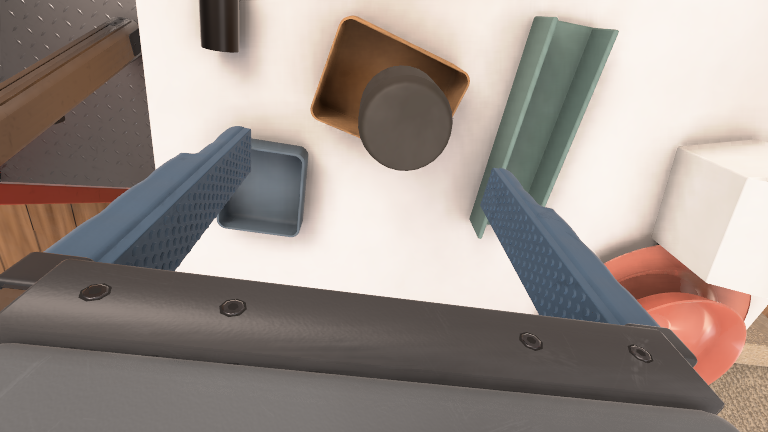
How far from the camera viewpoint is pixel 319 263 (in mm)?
481

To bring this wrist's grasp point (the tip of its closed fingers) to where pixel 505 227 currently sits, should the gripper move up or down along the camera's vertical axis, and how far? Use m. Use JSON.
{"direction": "down", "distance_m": 0.031}

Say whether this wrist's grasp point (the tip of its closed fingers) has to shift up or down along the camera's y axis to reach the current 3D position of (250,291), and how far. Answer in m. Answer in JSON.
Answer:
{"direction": "down", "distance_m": 0.041}

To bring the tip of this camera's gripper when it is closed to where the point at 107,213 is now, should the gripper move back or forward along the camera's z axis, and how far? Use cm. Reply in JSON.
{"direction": "back", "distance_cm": 9.9}

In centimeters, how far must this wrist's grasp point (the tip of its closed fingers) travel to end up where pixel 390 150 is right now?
7.4

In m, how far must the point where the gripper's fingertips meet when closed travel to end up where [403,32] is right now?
0.212

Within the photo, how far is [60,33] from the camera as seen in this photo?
819 mm

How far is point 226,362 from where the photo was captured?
0.062 m

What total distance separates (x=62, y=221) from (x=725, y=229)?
1.648 metres

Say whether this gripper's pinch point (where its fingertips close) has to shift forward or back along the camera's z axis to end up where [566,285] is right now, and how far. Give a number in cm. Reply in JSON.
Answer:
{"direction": "back", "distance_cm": 8.1}

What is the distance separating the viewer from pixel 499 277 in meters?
0.499

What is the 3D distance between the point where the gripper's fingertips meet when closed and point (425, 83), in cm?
8.9

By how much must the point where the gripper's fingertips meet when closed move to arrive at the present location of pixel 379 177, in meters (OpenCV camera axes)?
(0.001, -0.018, 0.220)

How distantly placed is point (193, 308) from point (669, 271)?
1.918ft

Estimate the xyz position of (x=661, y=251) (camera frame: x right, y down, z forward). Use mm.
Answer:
(341, 44, 465)

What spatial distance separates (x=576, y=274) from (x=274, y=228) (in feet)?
1.185

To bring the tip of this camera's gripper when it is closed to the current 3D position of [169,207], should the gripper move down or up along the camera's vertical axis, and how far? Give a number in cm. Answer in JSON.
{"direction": "down", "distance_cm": 2.3}

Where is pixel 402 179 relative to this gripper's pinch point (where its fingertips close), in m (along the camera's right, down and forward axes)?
(0.027, -0.016, 0.222)

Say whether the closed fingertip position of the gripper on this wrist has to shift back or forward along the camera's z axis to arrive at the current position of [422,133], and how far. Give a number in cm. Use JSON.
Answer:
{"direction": "forward", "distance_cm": 6.4}

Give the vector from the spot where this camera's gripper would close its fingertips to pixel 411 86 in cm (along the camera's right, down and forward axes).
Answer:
(2.5, -6.2, 4.8)
